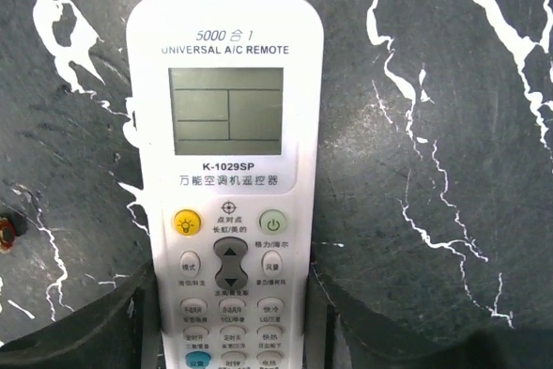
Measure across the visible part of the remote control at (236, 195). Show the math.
Actual size ≈ 4.7 cm
Opposite edges: (146, 195), (313, 195)
Apparent size = 313 - 146 = 167 px
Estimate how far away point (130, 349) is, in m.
0.102
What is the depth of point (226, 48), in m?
0.099
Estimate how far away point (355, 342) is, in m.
0.078
